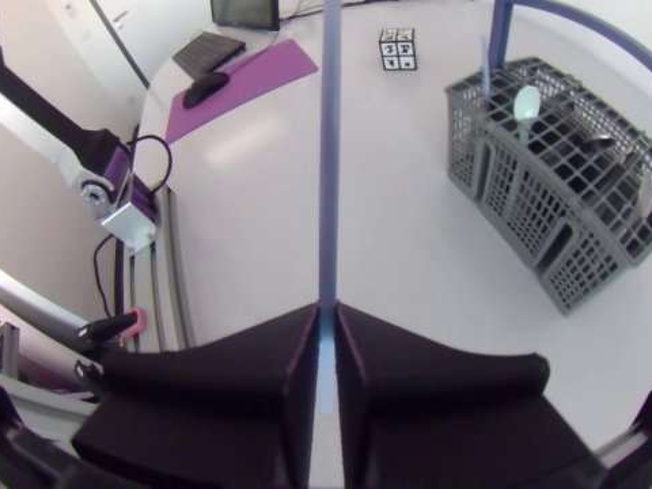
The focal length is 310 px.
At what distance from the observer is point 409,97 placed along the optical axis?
1.398ft

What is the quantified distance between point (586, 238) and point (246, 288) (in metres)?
0.325

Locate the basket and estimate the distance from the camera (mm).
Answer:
(588,177), 160 mm

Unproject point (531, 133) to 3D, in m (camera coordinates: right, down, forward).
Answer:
(0.160, -0.084, 0.189)

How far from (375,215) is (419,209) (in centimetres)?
4.8

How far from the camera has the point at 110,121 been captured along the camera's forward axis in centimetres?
206.7

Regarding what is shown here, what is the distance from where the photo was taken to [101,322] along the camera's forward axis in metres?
0.273

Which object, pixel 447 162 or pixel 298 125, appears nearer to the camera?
pixel 447 162

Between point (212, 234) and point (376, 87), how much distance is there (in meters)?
0.346

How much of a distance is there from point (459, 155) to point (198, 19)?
258.7cm

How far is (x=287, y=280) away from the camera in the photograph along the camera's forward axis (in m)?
0.325

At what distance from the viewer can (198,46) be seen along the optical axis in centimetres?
84.3

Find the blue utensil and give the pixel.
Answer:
(326, 136)

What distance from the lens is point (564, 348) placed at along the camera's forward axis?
20.8 cm

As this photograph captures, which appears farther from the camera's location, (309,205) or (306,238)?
(309,205)

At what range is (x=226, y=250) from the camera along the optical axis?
36.8cm

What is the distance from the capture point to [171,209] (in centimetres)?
42.1

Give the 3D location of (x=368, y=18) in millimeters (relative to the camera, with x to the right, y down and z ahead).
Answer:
(110, -589, 645)

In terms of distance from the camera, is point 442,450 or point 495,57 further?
point 495,57
